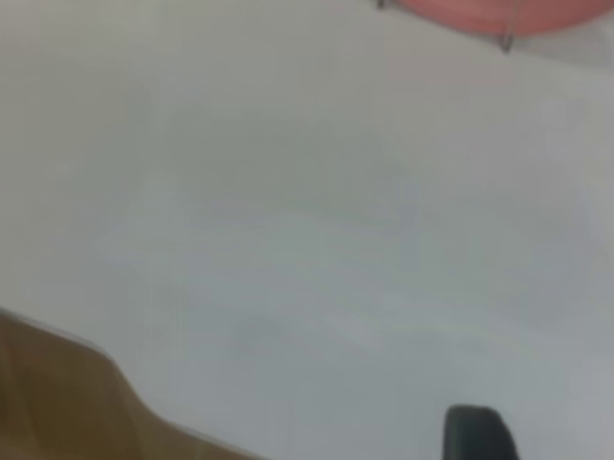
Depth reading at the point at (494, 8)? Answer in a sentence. From where the picture was taken, the point at (494, 8) is about 53.0 cm away.
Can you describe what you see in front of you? A blurry, mostly empty pale grey surface has part of a rounded reddish-pink object with small metal-looking bits at the top right, a brown area at the bottom left and a dark tip at the bottom.
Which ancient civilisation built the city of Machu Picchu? The Inca
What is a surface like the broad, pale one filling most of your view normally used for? A flat surface like that is normally used for resting things on.
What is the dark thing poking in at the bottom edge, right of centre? Probably a fingertip of my gripper
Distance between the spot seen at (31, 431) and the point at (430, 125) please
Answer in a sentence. The distance separating the spot seen at (31, 431) and the point at (430, 125) is roughly 109.1 cm.
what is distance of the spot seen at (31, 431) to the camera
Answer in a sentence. Judging by eye, the spot seen at (31, 431) is 136.6 cm from the camera.
